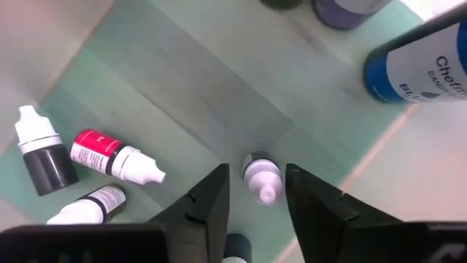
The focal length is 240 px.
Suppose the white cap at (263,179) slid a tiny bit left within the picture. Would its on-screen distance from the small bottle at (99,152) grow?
No
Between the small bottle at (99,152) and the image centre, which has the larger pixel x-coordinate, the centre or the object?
The centre
